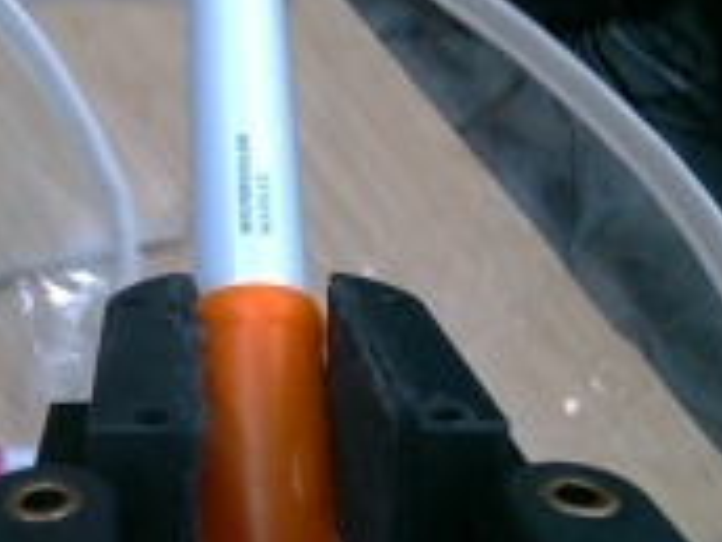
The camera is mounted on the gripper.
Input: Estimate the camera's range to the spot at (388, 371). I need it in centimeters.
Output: 8.0
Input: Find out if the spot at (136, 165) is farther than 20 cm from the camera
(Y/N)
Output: Y.
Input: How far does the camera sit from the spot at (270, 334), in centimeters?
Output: 9.4
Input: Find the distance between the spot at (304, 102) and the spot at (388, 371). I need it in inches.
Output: 18.1
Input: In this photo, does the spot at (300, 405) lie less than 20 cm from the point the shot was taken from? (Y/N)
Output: Y.
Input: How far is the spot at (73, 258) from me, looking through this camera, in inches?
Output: 15.7
